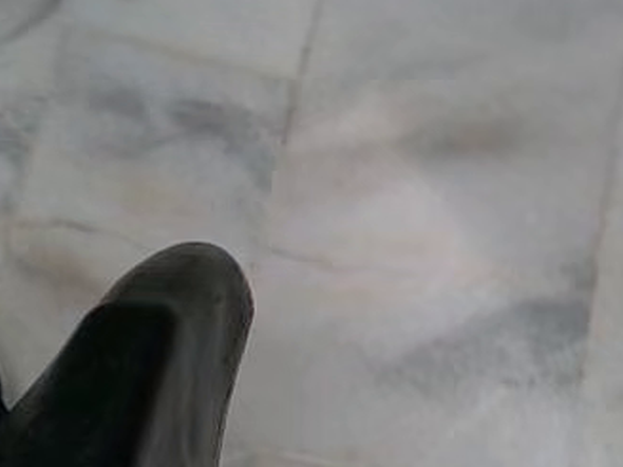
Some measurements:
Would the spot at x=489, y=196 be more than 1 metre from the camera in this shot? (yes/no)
No.
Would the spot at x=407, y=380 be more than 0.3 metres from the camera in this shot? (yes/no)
Yes.
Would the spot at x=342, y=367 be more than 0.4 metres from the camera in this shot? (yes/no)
Yes.
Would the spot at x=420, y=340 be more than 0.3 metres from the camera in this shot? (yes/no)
Yes.
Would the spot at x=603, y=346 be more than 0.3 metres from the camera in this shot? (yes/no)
Yes.
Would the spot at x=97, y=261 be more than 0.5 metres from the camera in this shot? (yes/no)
Yes.
